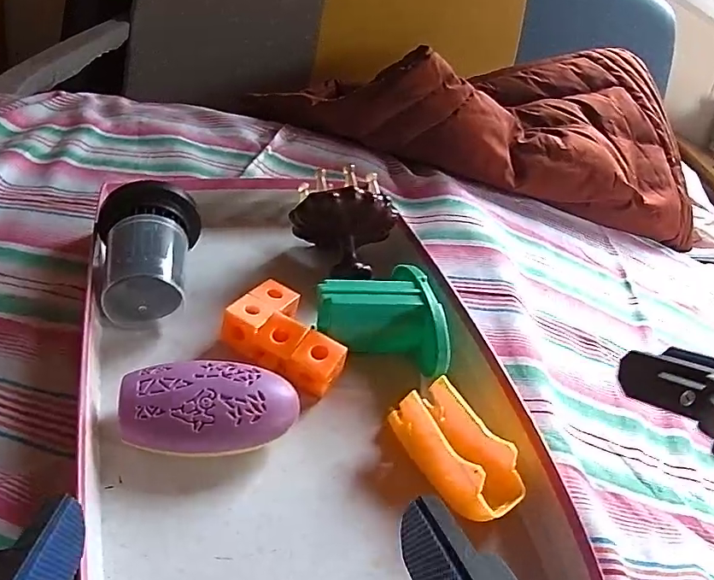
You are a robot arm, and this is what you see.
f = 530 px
**Question:** Which sits in front relative to the camera, pixel column 652, row 392 or pixel column 387, row 432?
**Answer:** Pixel column 652, row 392.

**Question:** Say whether pixel column 533, row 152 sits closer to the lens than pixel column 484, row 302 does. (yes/no)
**Answer:** No.

**Question:** which is nearer, pixel column 6, row 217 or pixel column 307, row 399
**Answer:** Pixel column 307, row 399.

**Question:** distance camera pixel column 307, row 418
Round it.
**Answer:** Approximately 0.23 m.

